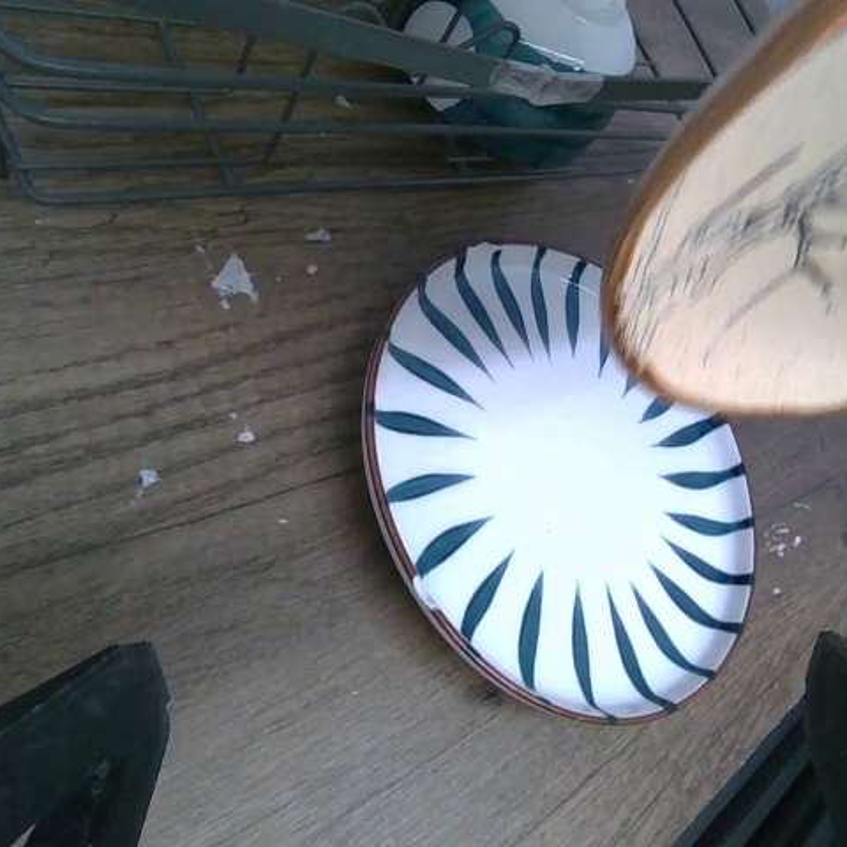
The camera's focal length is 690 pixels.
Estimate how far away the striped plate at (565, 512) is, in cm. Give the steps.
Real size: about 19.3 cm
Edge pixels: (400, 304), (707, 678)
Apparent size = sqrt((707 - 400)^2 + (678 - 304)^2) = 484 px
Distance = focal length * real size / apparent size = 690 * 19.3 / 484 = 27.5 cm
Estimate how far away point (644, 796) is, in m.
0.264
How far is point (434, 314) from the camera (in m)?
0.274
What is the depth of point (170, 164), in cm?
24.3
